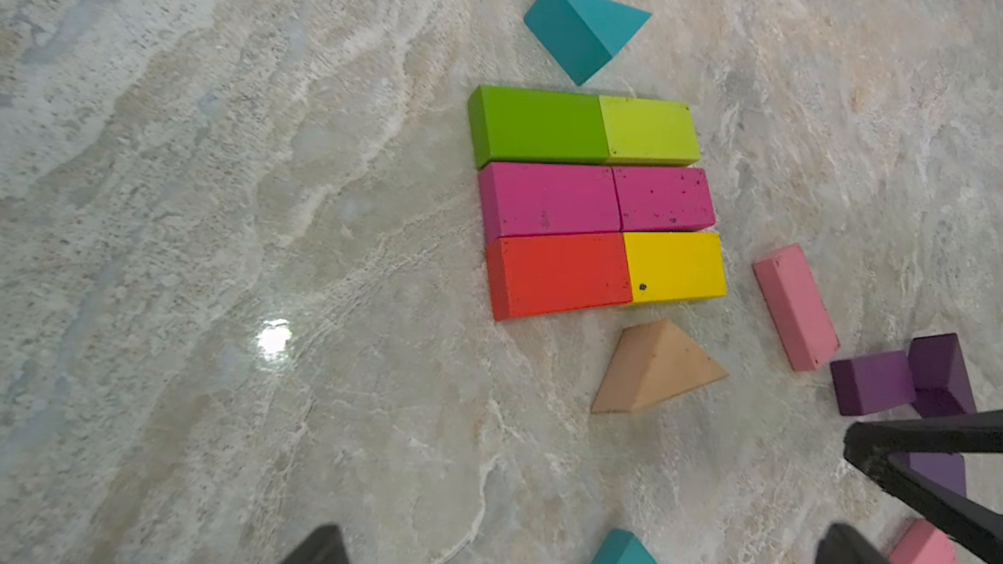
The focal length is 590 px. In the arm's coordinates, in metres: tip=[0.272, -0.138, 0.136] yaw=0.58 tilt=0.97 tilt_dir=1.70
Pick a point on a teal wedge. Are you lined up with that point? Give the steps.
Teal wedge: at (583, 30)
Where the gripper would land, going straight down: (383, 498)
Gap right in the image ≈ 0.059 m
Gap up in the image ≈ 0.180 m
Image right, in the arm's axes = (cos(yaw), sin(yaw)) = (cos(0.58), sin(0.58)) = (0.836, 0.548)
Image up, in the arm's axes = (-sin(yaw), cos(yaw)) = (-0.548, 0.836)
Move = gap right × image right + gap up × image up = 0.059 × (0.836, 0.548) + 0.180 × (-0.548, 0.836) = (-0.049, 0.183) m
Target = tip + move = (0.272, -0.138) + (-0.049, 0.183) = (0.223, 0.045) m
Length of the move = √((-0.049)² + 0.183²) = 0.189 m
Lined up (within 0.02 m)? 0.189 ≥ 0.02, so no
